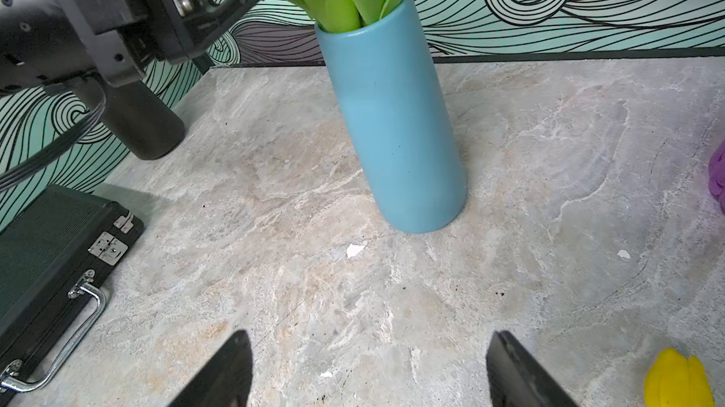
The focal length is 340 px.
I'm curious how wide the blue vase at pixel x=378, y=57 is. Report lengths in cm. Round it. 8 cm
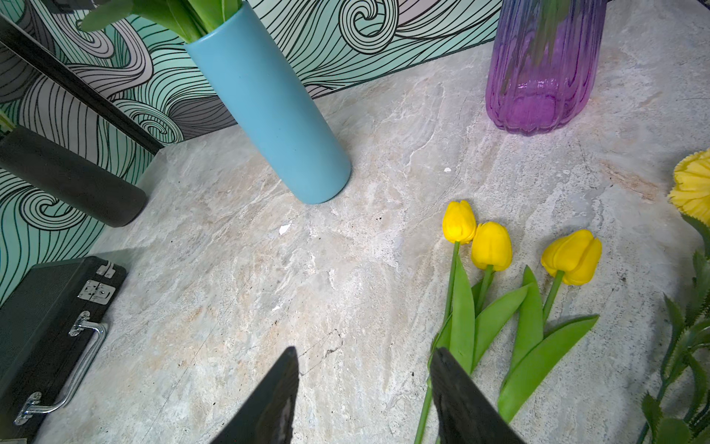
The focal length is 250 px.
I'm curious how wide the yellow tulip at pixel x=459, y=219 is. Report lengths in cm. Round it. 3 cm
